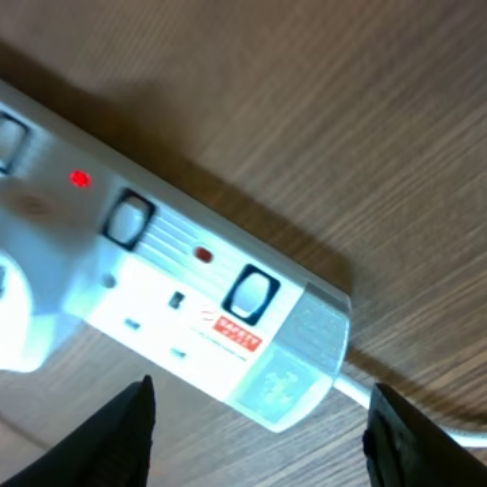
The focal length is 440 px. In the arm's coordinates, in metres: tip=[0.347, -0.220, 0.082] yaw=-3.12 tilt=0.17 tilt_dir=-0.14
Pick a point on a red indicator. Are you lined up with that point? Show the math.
Red indicator: at (80, 177)
Spot straight below the gripper: (300, 242)
Offset right in the picture ≈ -0.080 m
Offset up in the picture ≈ 0.028 m
Picture right, in the arm's axes = (cos(yaw), sin(yaw)) = (cos(-3.12), sin(-3.12)) = (-1.000, -0.022)
Picture up, in the arm's axes = (-sin(yaw), cos(yaw)) = (0.022, -1.000)
Move = offset right · picture right + offset up · picture up = -0.080 · (-1.000, -0.022) + 0.028 · (0.022, -1.000) = (0.081, -0.026) m
Goal = tip + move = (0.347, -0.220) + (0.081, -0.026) = (0.428, -0.246) m
Length of the move = √(0.081² + (-0.026)²) = 0.085 m
Lined up (within 0.02 m)? 0.085 ≥ 0.02, so no
